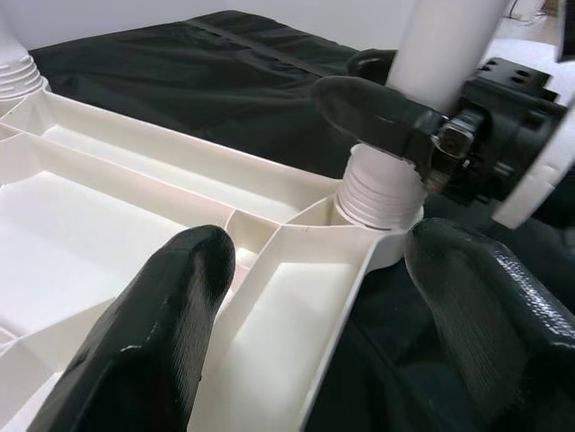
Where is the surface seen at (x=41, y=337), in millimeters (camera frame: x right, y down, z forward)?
(-101, 49, 148)

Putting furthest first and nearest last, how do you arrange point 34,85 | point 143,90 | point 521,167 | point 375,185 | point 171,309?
point 143,90 > point 34,85 > point 375,185 > point 521,167 > point 171,309

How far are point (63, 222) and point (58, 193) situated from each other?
3.1 cm

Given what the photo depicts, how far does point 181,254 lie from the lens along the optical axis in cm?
7.7

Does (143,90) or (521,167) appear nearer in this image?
(521,167)

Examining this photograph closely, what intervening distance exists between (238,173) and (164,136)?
6.0 cm

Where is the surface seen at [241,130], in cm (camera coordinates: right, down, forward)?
(-4.5, -7.8, 33.6)

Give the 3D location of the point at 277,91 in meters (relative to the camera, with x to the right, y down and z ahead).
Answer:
(-0.015, -0.134, 0.398)

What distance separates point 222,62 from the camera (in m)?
0.452

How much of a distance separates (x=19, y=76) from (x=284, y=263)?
22.9cm

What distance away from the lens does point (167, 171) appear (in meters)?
0.270

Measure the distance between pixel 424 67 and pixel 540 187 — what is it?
62 mm

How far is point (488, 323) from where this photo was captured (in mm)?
65

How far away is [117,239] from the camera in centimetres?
22.0

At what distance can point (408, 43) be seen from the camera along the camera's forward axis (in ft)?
0.491

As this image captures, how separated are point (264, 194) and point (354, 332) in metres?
0.111

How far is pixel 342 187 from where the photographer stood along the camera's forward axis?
0.680 ft

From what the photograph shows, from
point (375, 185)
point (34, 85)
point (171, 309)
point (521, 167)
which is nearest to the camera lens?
point (171, 309)

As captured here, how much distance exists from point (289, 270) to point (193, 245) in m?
0.124

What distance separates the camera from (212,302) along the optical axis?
87 mm

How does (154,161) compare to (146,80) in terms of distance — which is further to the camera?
(146,80)

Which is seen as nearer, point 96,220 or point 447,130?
point 447,130

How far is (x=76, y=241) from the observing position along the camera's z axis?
21.7cm
